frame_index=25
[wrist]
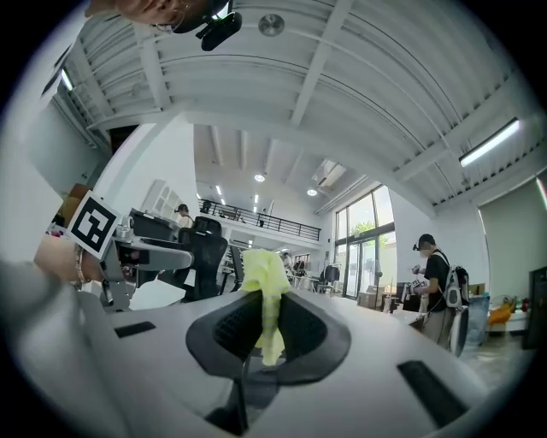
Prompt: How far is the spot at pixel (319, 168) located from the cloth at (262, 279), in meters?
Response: 6.10 meters

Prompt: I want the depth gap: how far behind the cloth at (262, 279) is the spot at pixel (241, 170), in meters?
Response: 6.62 meters

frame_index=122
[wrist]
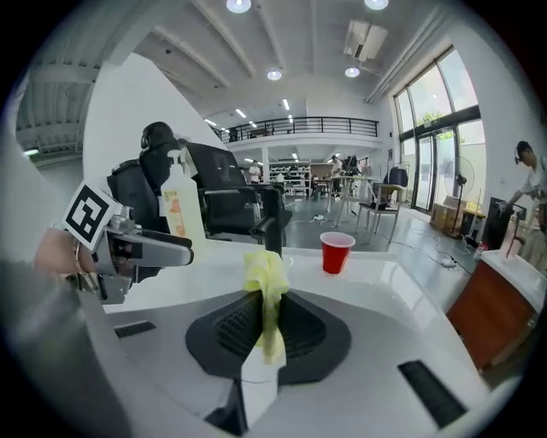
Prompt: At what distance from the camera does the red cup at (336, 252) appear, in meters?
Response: 0.23 meters

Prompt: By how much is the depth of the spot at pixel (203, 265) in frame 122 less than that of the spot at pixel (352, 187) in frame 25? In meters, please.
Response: 4.73 meters

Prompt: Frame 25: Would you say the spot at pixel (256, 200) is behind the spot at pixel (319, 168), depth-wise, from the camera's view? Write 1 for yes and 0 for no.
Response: 1

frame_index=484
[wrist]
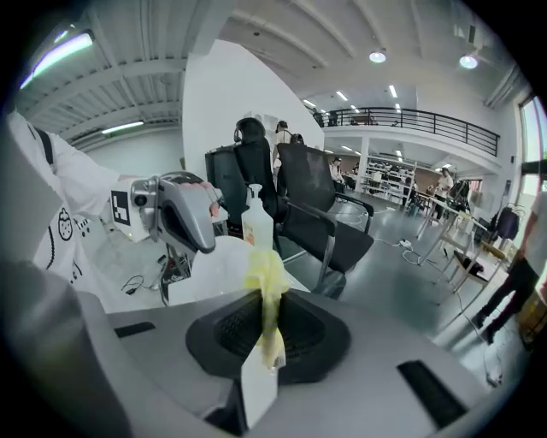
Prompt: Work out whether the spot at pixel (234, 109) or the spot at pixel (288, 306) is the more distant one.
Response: the spot at pixel (234, 109)

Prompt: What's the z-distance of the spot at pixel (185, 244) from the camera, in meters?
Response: 0.14 meters

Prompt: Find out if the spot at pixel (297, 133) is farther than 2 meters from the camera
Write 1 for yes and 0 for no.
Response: 1

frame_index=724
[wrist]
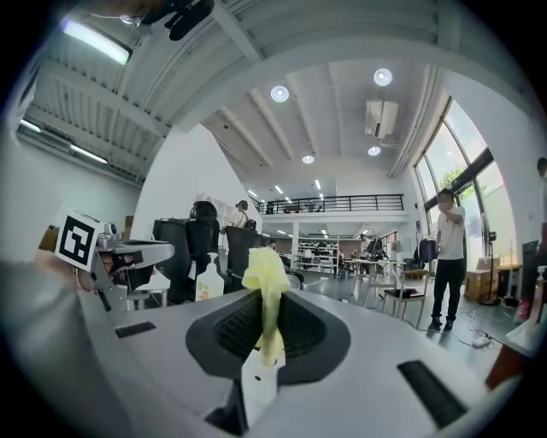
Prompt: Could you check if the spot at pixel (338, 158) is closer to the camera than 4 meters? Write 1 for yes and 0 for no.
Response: 0

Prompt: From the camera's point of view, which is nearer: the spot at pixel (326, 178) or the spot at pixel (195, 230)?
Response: the spot at pixel (195, 230)

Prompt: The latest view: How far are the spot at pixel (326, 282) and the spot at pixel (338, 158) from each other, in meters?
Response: 5.70 meters

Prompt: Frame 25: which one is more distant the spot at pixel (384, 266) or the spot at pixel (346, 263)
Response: the spot at pixel (346, 263)

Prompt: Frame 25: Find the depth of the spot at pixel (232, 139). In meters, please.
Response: 5.25 meters

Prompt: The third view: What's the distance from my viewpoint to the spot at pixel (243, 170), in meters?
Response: 1.06 meters

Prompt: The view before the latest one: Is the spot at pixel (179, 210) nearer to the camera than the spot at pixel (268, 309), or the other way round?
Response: the spot at pixel (268, 309)

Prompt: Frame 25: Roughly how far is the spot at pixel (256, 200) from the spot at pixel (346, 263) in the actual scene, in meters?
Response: 5.44 meters

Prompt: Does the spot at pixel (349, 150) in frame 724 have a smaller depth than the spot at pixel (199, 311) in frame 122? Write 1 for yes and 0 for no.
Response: 0

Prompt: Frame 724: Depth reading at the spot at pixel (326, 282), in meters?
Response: 3.37 meters

